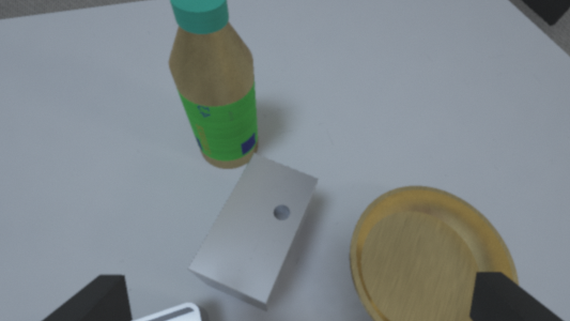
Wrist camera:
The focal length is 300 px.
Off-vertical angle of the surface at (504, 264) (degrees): 10
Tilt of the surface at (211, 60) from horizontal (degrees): 63
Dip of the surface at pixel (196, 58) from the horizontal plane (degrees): 63
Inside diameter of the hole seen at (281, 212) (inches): 0.4
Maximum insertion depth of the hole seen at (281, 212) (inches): 0.5
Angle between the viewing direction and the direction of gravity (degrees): 31
